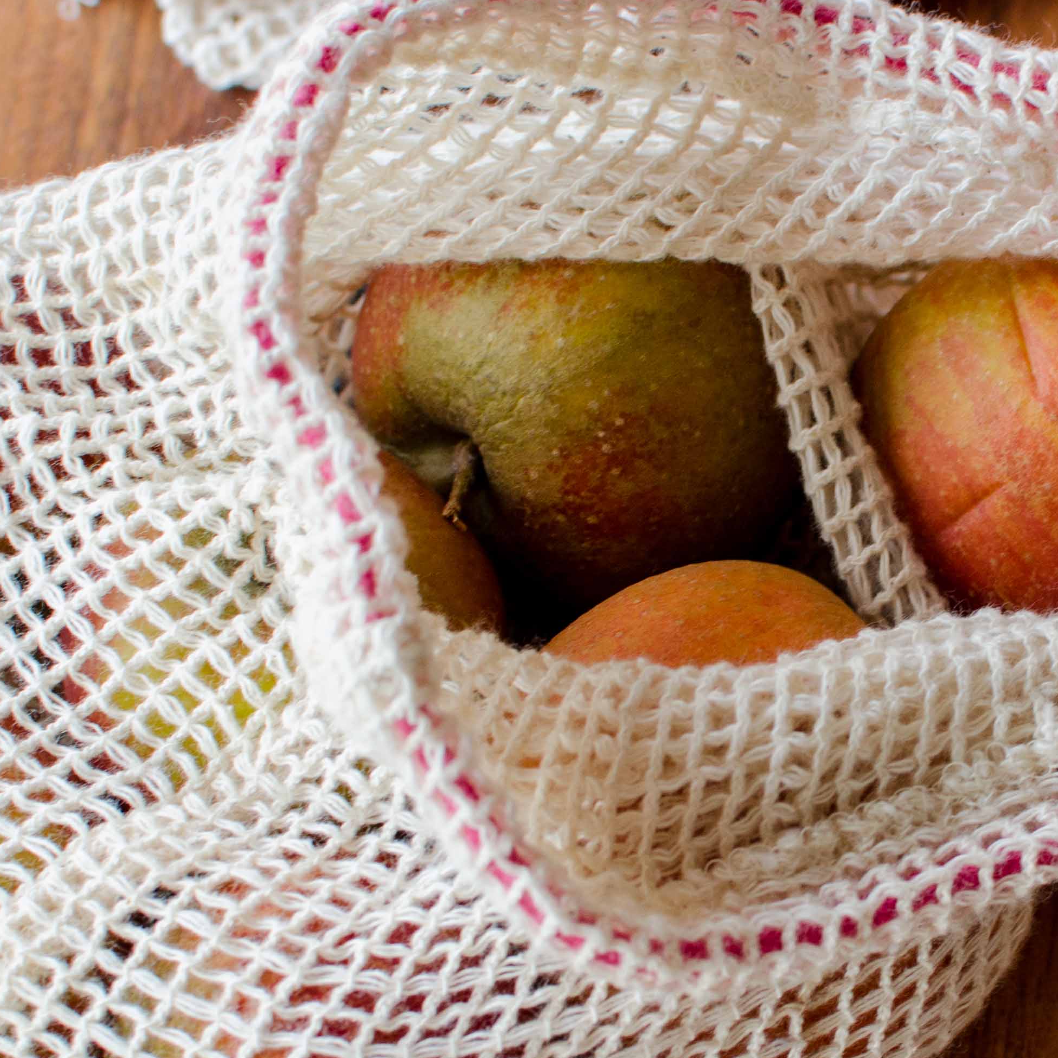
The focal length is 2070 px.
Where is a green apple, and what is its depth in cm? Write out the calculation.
Position in the image: (578, 417)
Edge pixels: (354, 342), (791, 486)
Size in the image = sqrt((791 - 354)^2 + (486 - 342)^2) = 460 px
Physical size ≈ 7.0 cm
Depth = focal length * physical size / size in the image = 2070 * 7.0 / 460 = 31.5 cm
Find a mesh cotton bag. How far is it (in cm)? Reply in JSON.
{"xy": [346, 805], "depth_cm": 28.2}
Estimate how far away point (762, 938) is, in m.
0.262
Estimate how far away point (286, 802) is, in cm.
28.2
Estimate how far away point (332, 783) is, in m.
0.282
